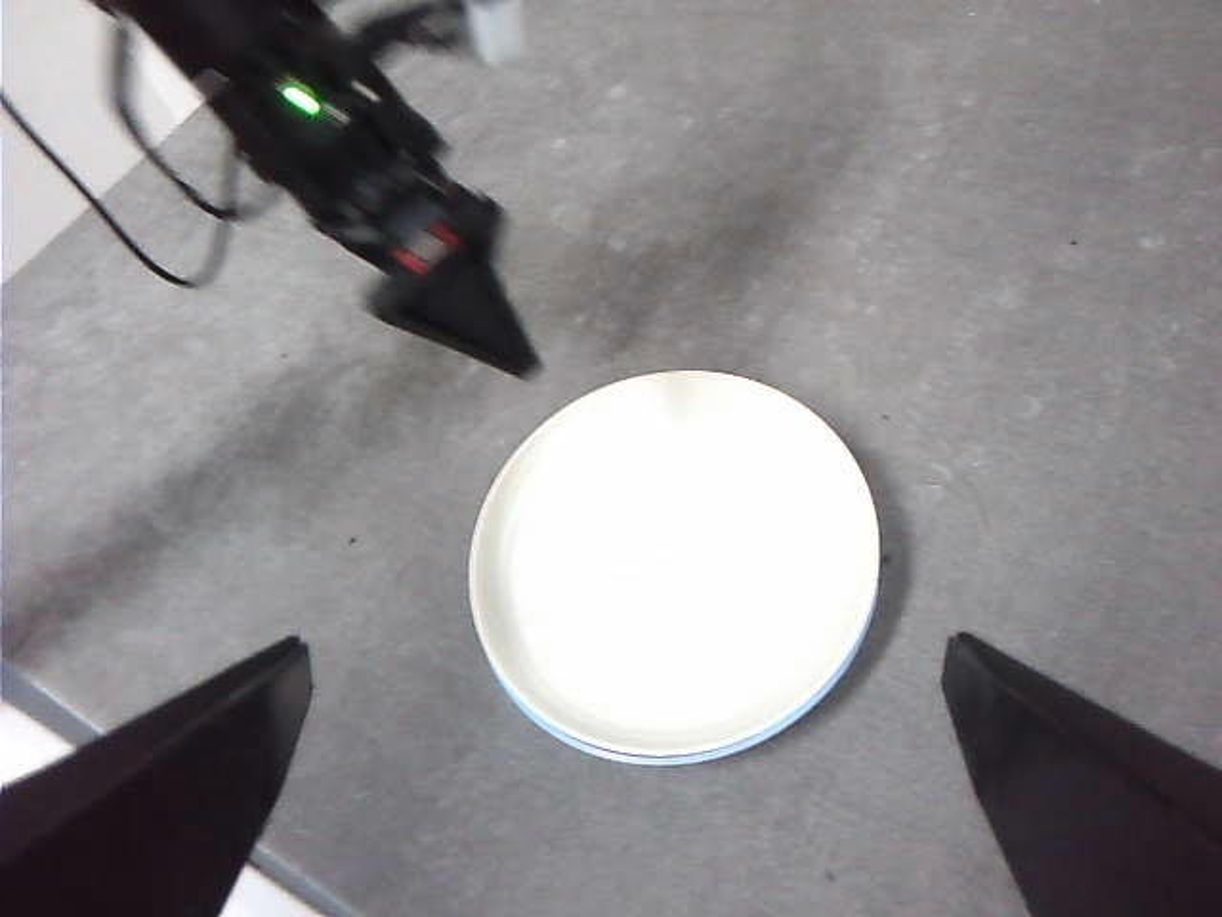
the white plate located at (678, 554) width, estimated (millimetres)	205
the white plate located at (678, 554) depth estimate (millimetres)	449
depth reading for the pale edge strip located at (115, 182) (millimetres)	793
